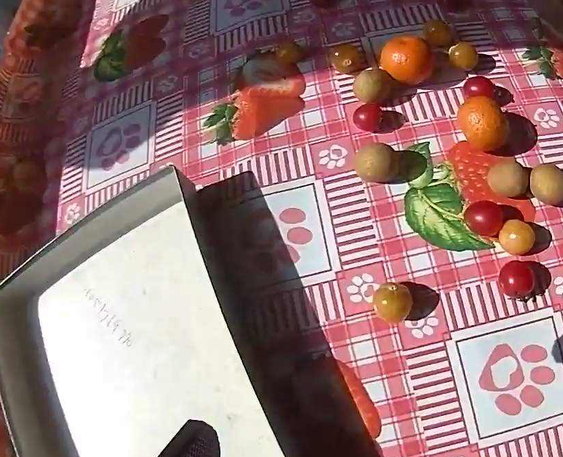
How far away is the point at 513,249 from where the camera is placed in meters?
0.22

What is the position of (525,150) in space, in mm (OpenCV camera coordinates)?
(163, -60, 255)

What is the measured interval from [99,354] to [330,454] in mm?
182

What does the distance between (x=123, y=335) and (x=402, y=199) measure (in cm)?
21.5

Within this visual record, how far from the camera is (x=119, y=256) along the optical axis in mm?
306

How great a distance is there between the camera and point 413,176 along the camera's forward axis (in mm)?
270

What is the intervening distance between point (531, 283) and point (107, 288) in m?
0.29

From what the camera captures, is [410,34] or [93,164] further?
[93,164]

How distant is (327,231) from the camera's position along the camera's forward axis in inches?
10.76

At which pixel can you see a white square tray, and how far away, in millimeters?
(149, 383), 269 millimeters

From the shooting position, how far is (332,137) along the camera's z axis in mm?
295

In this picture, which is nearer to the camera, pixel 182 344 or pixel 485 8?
pixel 182 344

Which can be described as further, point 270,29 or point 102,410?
point 270,29

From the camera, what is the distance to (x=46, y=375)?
0.30m

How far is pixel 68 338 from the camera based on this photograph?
29.9cm

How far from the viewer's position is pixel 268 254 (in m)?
0.28

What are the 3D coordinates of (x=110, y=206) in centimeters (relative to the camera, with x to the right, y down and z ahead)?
(-12.3, -1.9, 28.6)

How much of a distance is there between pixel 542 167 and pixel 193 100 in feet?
0.89
